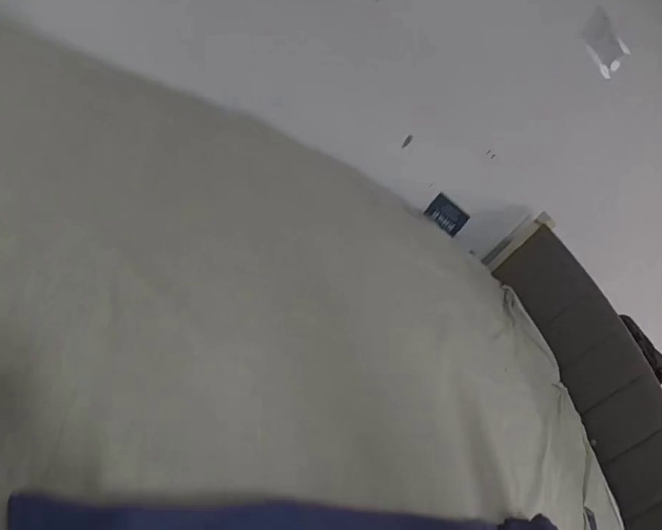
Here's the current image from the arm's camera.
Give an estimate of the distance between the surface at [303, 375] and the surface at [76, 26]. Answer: The straight-line distance between the surface at [303, 375] and the surface at [76, 26] is 38.1in.
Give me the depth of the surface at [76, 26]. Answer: The estimated depth of the surface at [76, 26] from the camera is 30.3in.
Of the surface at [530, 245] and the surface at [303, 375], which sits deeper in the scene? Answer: As for the surface at [530, 245] and the surface at [303, 375], the farther away is the surface at [530, 245].
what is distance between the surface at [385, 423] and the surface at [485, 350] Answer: The distance of the surface at [385, 423] from the surface at [485, 350] is about 19.2in.
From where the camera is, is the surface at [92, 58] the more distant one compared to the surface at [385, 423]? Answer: Yes.
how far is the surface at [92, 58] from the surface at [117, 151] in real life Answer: The surface at [117, 151] and the surface at [92, 58] sit about 18.9in from each other.
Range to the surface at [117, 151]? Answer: The surface at [117, 151] sits 17.6in from the camera.
